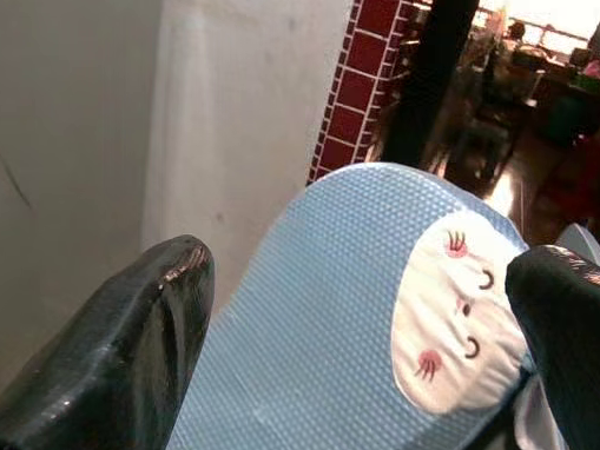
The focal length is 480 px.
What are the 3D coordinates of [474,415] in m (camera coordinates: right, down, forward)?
(0.130, 0.142, 0.349)

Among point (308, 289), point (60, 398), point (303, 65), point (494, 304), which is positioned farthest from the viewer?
point (303, 65)

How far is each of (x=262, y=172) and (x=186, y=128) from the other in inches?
6.08

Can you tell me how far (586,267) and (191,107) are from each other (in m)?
0.791

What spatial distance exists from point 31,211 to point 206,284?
2.141 ft

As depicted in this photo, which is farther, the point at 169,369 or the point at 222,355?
the point at 222,355

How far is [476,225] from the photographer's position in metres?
0.388

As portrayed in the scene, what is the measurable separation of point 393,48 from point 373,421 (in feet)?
1.530

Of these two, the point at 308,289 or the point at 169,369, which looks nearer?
the point at 169,369

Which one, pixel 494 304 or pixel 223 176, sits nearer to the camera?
pixel 494 304

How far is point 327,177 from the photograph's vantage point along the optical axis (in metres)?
0.514

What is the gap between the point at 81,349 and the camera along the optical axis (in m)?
0.062

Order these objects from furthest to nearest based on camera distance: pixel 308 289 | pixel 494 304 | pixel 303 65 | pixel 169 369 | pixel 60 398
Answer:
pixel 303 65 > pixel 308 289 > pixel 494 304 > pixel 169 369 > pixel 60 398

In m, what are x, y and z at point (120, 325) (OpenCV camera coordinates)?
(-0.024, 0.014, 0.066)

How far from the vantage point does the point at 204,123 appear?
81.0 cm

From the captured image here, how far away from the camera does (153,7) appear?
729 mm

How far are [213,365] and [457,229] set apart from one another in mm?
272

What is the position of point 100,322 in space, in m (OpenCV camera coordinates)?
(-0.027, 0.013, 0.066)

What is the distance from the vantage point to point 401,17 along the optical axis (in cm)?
60.6

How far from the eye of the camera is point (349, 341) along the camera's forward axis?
414 mm

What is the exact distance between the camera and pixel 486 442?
0.375 meters

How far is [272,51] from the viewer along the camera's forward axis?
712 millimetres

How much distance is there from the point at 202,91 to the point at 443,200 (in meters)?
0.509
